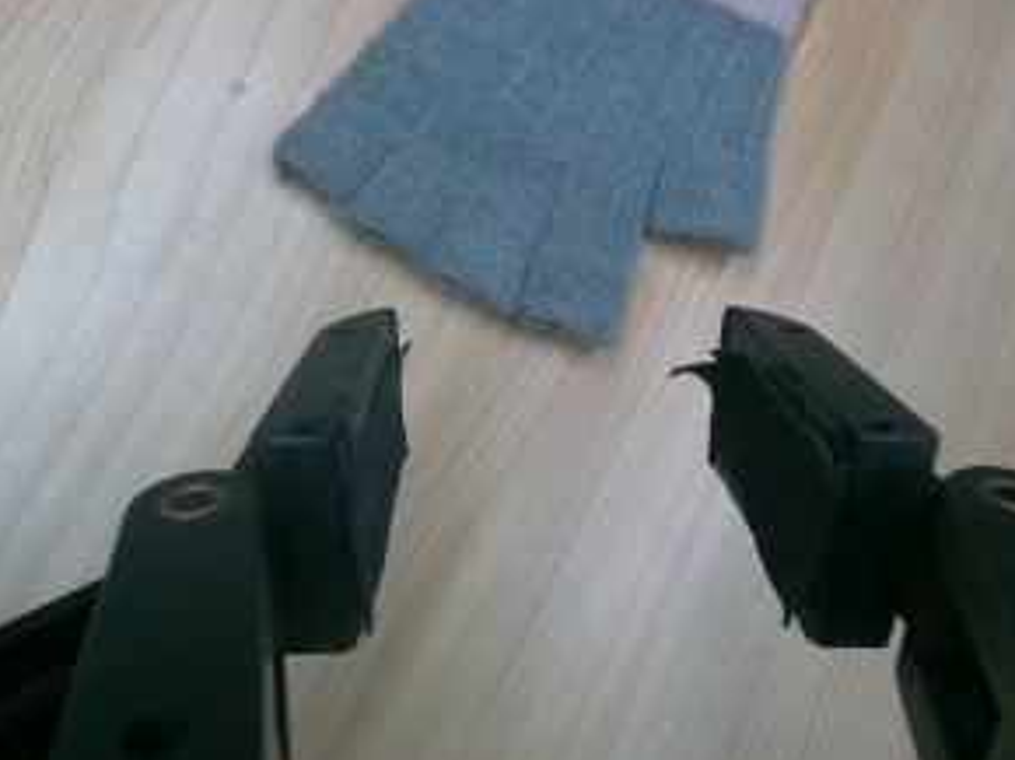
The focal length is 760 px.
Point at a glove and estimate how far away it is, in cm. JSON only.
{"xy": [533, 131], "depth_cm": 19.8}
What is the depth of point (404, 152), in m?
0.19
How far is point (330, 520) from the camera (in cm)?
8.0
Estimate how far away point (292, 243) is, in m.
0.18
